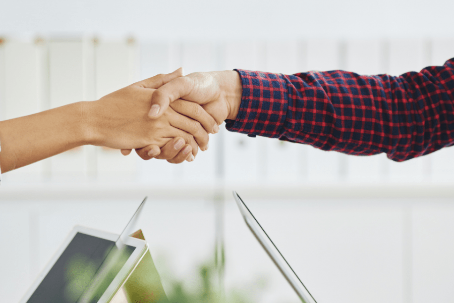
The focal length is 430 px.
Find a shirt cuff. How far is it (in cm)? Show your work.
Position in the image: (261, 105)
Endpoints: (253, 136), (268, 72)
Size in the image = sqrt((268 - 253)^2 + (136 - 72)^2) = 66 px
Physical size: about 8.5 cm
Distance from the camera = focal length * physical size / size in the image = 430 * 8.5 / 66 = 55.4 cm
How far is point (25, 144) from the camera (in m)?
0.451
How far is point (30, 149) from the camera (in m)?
0.455
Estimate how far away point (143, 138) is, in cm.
59.7
